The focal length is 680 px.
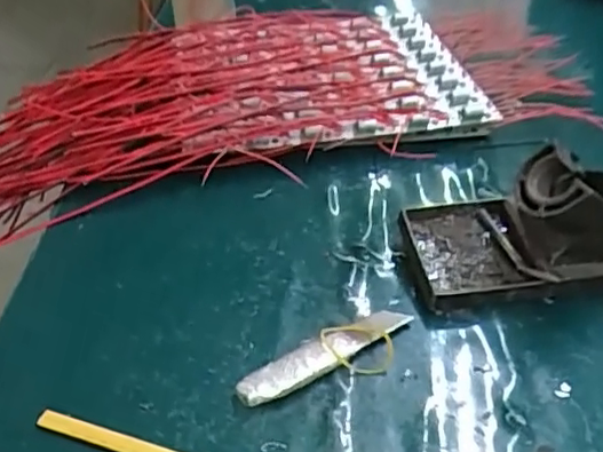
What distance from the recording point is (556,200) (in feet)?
1.248

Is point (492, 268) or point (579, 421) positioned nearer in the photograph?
point (579, 421)

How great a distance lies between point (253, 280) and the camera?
419 mm

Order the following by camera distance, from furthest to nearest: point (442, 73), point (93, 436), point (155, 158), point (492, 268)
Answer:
point (442, 73), point (155, 158), point (492, 268), point (93, 436)

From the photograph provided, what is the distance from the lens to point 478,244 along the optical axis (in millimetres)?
428

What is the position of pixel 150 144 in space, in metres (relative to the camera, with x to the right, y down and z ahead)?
(-0.112, -0.060, 0.496)

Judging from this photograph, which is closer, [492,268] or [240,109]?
[492,268]

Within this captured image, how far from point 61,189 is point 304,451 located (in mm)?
288

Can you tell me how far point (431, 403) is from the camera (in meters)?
0.351

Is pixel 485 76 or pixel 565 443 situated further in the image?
pixel 485 76

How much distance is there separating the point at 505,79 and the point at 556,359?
0.919 ft

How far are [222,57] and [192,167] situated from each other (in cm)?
17.2

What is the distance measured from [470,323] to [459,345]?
2.0 centimetres

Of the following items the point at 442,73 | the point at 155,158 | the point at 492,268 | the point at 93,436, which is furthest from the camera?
the point at 442,73

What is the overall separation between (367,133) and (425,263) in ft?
0.454

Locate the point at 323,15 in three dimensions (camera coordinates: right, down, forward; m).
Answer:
(0.020, -0.200, 0.653)

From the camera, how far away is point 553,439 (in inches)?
13.26

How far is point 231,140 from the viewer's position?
0.501 metres

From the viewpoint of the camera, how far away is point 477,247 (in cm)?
42.6

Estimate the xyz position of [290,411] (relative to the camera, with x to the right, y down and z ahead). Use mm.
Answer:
(-6, 94, 347)

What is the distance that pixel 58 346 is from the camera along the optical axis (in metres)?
0.375

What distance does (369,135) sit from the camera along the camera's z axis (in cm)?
52.1
